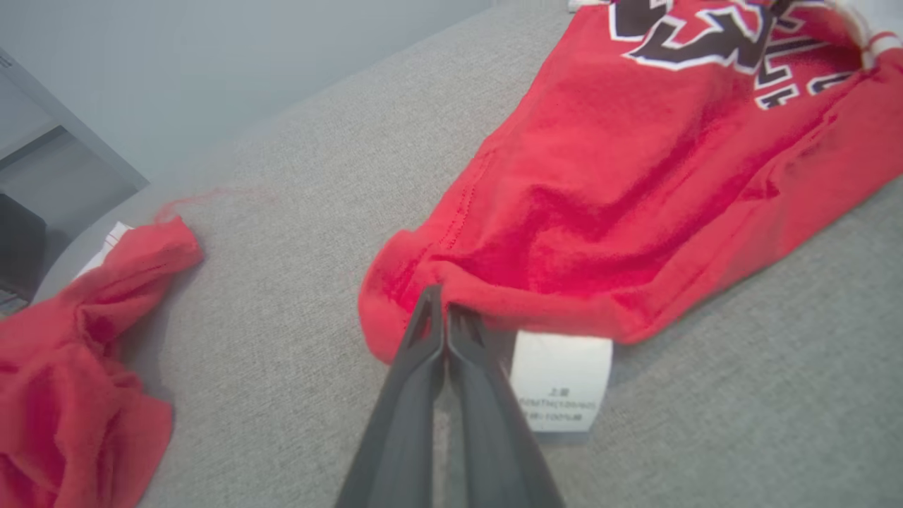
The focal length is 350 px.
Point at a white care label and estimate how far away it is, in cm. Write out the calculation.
Position in the image: (562, 362)
Edges: (554, 431), (563, 335)
Span in pixels = √((563 - 554)² + (431 - 335)²) = 96 px
Physical span ≈ 2.8 cm
Distance from the camera = focal length · physical span / span in pixels = 350 · 2.8 / 96 = 10.2 cm
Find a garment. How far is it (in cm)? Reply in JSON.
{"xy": [697, 136], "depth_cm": 13.8}
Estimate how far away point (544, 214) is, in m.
0.13
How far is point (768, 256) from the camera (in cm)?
12.4
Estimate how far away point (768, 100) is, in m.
0.14
